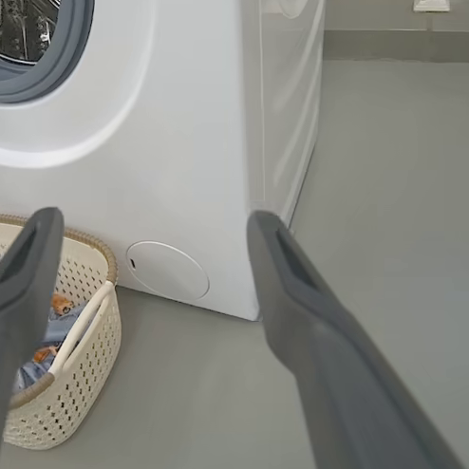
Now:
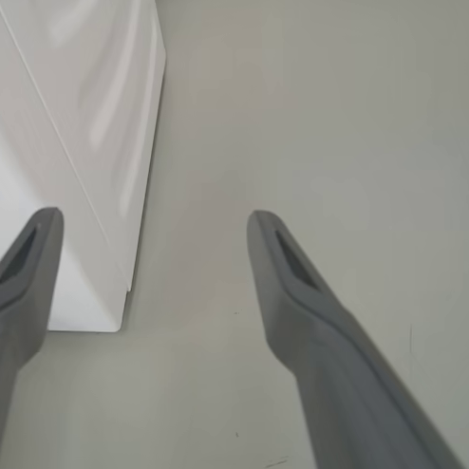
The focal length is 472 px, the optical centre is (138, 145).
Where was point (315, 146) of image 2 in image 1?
[437, 231]
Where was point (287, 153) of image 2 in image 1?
[412, 230]
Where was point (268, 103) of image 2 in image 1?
[402, 188]
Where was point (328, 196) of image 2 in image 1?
[442, 271]
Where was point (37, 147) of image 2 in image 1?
[257, 172]
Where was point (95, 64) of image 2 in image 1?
[286, 129]
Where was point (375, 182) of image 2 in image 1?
out of view
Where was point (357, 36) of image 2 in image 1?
out of view
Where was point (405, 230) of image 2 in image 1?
out of view
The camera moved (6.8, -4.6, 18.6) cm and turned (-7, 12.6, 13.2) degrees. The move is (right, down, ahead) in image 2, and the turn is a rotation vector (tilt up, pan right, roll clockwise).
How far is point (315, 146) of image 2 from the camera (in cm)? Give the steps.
Same point in image 1: (437, 231)
Lens distortion: small
Without the rotation = (437, 231) rotated by (7, -12.6, -13.2) degrees = (311, 115)
Shift in y = 115 - 146 = -31 px
Pixels from centre = 115 - 145 = -30 px
Depth = (focal length × move down - pixels from centre × move ahead) / shift = (472 × (-4.6) - (-30) × 18.6) / (-31) = (-2171.2 - (-558)) / (-31) = -1613.2 / (-31) = 52.0 cm
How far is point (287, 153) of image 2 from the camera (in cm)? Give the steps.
Same point in image 1: (412, 230)
Lens distortion: small
Without the rotation = (412, 230) rotated by (7, -12.6, -13.2) degrees = (291, 120)
Shift in y = 120 - 153 = -33 px
Pixels from centre = 120 - 145 = -25 px
Depth = (focal length × move down - pixels from centre × move ahead) / shift = (472 × (-4.6) - (-25) × 18.6) / (-33) = (-2171.2 - (-465)) / (-33) = -1706.2 / (-33) = 51.7 cm
